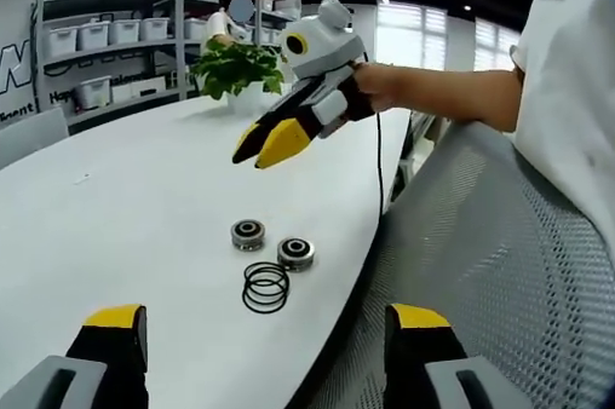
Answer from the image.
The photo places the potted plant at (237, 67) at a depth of 83.8cm.
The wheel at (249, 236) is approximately 3.8cm in width.
